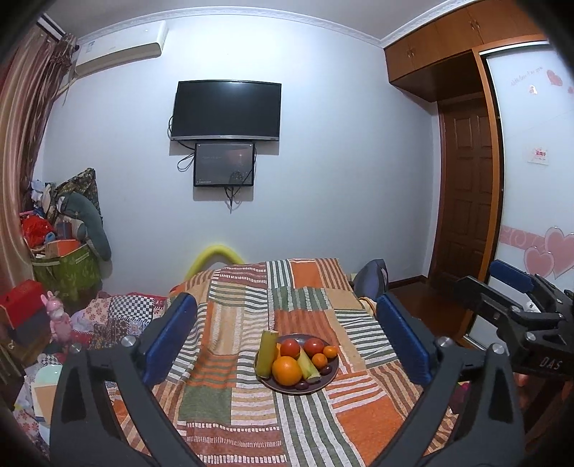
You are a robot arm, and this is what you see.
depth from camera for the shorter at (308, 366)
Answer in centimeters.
About 40.8 cm.
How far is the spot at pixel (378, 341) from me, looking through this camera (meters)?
About 0.520 m.
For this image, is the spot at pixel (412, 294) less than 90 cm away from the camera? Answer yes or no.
No.
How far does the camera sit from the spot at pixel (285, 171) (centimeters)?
About 152.4 cm.
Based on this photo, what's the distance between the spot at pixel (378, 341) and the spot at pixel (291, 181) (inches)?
About 49.1 in.
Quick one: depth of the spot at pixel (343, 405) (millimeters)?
About 321 mm.
